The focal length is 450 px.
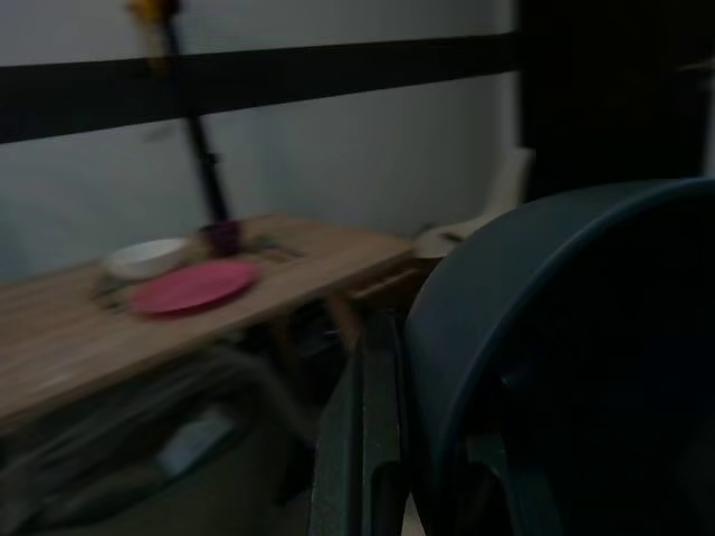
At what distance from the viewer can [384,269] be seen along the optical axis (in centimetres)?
78.4

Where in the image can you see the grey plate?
(558, 356)

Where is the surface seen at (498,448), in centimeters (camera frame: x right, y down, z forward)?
(2.0, 2.6, 6.4)

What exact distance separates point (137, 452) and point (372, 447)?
93.3cm

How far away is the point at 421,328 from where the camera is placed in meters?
0.086

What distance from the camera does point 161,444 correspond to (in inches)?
33.20

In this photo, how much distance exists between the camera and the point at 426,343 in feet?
0.266

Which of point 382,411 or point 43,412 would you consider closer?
point 382,411

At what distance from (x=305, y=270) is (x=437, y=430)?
28.93 inches

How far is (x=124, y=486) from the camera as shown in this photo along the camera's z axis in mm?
802

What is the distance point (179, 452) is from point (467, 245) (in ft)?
2.935

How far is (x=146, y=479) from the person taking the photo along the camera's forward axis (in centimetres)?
81.0

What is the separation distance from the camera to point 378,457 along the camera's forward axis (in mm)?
63

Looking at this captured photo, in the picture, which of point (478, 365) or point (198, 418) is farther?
point (198, 418)

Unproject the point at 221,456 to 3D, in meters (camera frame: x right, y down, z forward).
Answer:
(-0.260, 0.372, 0.863)

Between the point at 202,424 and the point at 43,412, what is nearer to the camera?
the point at 43,412

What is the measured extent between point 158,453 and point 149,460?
0.058 ft

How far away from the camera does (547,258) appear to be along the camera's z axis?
65mm
